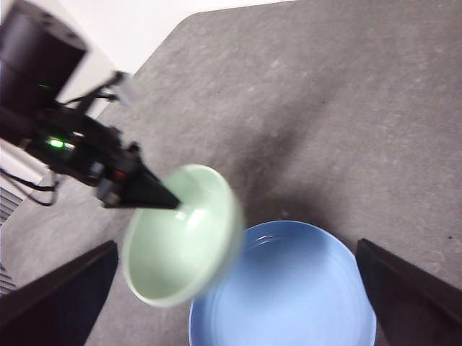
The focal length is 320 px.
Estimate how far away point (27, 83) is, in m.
0.249
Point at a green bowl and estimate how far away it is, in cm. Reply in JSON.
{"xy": [177, 250], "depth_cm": 36.0}
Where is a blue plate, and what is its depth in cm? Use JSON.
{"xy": [294, 292], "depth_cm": 35.9}
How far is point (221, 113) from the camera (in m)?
0.618
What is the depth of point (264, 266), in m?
0.388
